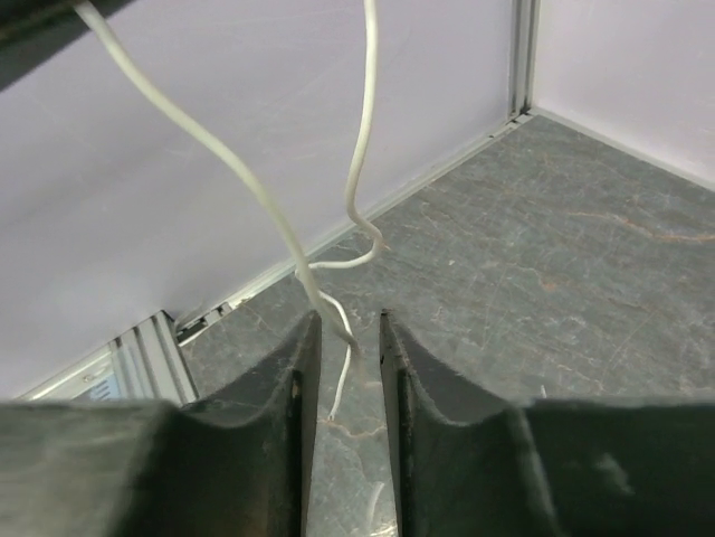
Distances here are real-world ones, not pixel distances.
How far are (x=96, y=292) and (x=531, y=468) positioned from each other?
0.661m

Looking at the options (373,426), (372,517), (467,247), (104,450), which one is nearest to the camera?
(104,450)

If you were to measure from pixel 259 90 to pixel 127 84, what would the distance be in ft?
0.493

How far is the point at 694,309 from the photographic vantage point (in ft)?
1.571

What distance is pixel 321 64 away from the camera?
0.567 meters

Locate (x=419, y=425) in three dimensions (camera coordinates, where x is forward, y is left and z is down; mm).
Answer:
(68, -10, 25)

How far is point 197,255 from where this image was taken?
0.637 meters

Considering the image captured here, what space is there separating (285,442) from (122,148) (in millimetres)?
524

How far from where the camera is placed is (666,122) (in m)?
0.605

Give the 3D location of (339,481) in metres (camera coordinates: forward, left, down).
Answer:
(0.452, 0.017, 0.221)

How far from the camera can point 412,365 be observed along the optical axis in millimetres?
97

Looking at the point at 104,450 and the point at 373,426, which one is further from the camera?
the point at 373,426

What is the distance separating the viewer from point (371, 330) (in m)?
0.558

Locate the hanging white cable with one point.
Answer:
(276, 215)

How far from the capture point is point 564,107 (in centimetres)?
73.8

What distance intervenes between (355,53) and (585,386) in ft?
1.626

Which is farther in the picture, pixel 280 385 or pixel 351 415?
pixel 351 415

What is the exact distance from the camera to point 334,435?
1.588ft
